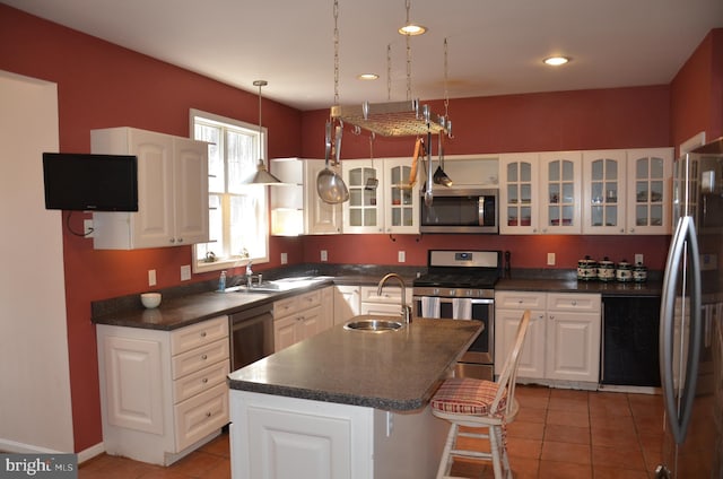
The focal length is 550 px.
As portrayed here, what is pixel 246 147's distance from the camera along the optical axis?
199 inches

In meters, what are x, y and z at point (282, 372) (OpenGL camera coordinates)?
(-0.32, -0.54, -2.25)

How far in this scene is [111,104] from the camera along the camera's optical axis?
3553 millimetres

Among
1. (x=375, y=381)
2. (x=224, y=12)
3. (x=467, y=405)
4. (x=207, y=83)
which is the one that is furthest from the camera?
(x=207, y=83)

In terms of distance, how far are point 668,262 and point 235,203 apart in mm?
3597

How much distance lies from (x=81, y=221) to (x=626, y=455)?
3.60m

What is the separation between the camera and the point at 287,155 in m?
5.66

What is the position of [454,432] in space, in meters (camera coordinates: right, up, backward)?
(0.44, -0.92, -2.63)

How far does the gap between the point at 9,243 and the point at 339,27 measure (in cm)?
239

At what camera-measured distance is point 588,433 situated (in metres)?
3.74

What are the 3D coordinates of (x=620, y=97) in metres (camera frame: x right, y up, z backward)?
(2.31, 1.26, -4.92)

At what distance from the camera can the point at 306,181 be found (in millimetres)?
5250

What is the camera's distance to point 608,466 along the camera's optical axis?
327 cm

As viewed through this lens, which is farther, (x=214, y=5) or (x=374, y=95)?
(x=374, y=95)

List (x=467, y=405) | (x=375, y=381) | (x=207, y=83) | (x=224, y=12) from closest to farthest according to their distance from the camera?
(x=375, y=381) → (x=467, y=405) → (x=224, y=12) → (x=207, y=83)

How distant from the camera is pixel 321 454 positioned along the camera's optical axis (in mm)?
2072

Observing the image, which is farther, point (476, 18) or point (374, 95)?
point (374, 95)

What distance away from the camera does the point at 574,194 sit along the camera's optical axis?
4.78 m

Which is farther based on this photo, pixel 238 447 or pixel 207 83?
pixel 207 83

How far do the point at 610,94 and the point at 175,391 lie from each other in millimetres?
4321

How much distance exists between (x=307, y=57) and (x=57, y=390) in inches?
106

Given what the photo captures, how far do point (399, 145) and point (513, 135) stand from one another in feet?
3.70

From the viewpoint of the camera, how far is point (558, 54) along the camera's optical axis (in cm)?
388
